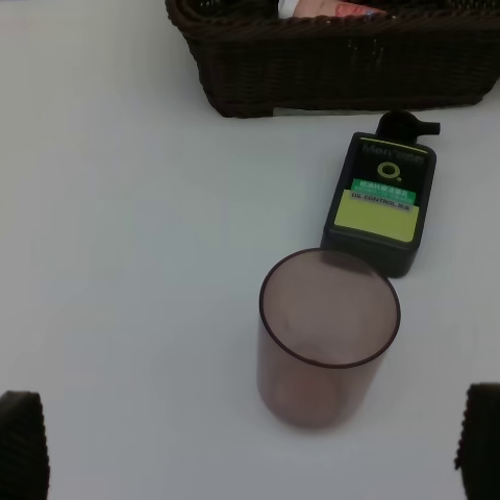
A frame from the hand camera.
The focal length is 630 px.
Q1. If the dark basket at column 428, row 54 stays put, which way does the cup go to reach it, right or left?
[A] right [B] left
A1. A

Q2. To land on the dark basket at column 428, row 54, should the cup move up or down on screen?
[A] up [B] down
A2. A

Q3. Does the gripper overshoot the dark basket at column 428, row 54 with its fingertips when it advances 60 centimeters in its pointing direction?
[A] Yes [B] No
A3. A

